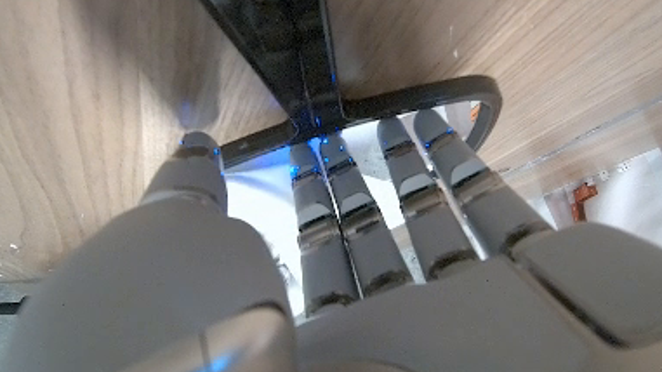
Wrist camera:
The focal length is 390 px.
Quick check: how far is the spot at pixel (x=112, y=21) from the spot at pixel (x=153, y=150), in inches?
3.0 in.
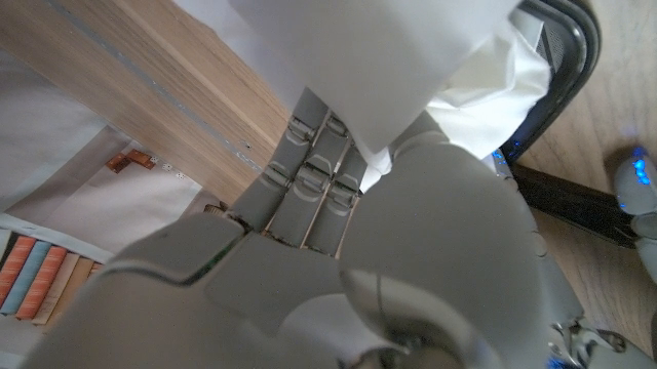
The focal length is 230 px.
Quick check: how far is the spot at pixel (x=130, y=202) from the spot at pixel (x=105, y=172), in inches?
2.5 in.
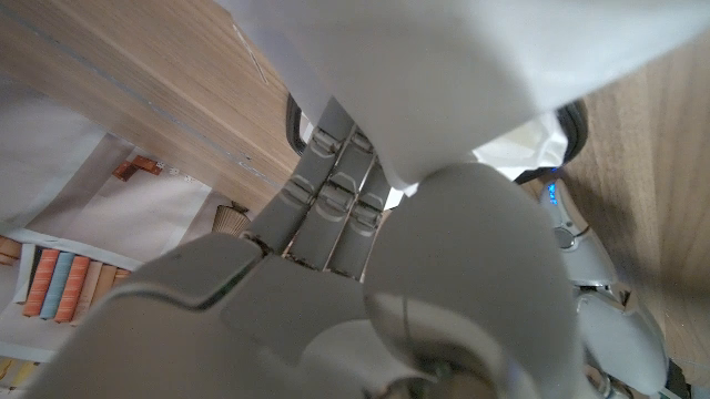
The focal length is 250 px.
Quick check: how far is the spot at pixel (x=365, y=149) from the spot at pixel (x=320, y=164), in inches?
0.8 in.
